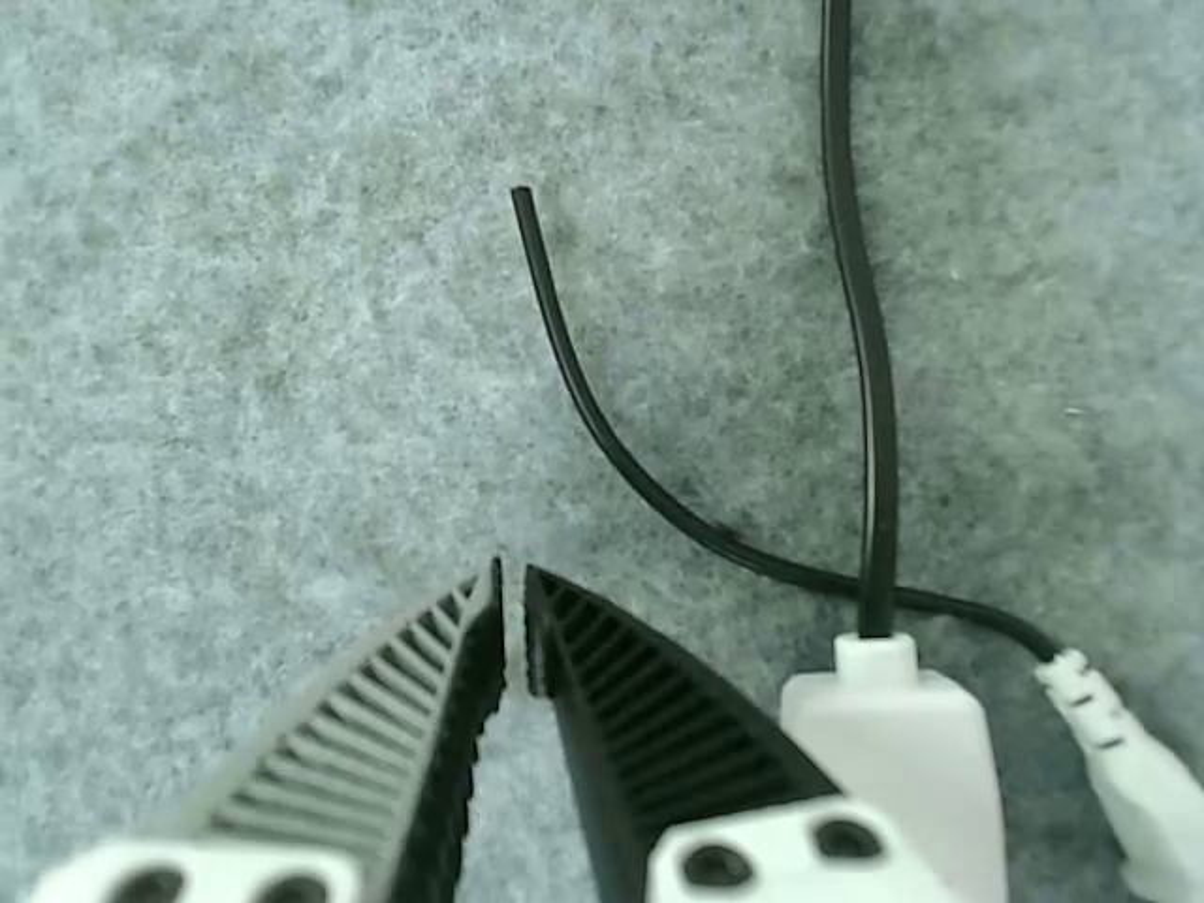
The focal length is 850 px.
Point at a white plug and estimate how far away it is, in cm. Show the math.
Location: (1152, 798)
Endpoints: (1097, 792), (1177, 757)
Span in pixels = √((1177 − 1097)² + (792 − 757)²) = 87 px
Real span ≈ 1.2 cm
Distance = focal length × real span ÷ span in pixels = 850 × 1.2 ÷ 87 = 11.7 cm
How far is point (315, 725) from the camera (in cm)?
9.0
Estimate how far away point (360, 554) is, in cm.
14.3
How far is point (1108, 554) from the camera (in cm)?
13.2
